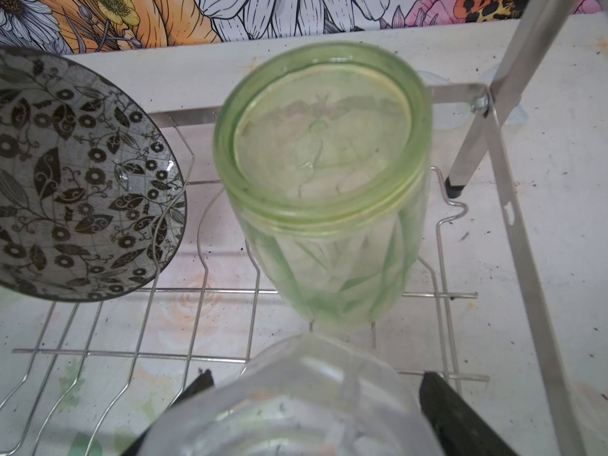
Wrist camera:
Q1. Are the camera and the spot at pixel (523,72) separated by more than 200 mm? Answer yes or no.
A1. No.

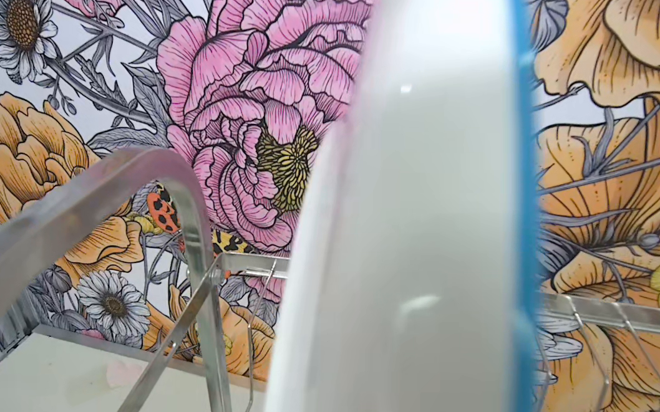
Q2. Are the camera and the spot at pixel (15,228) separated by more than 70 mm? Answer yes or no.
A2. Yes.

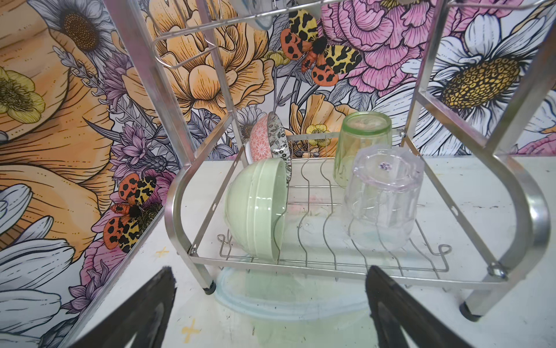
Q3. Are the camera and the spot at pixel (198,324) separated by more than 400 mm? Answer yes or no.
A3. No.

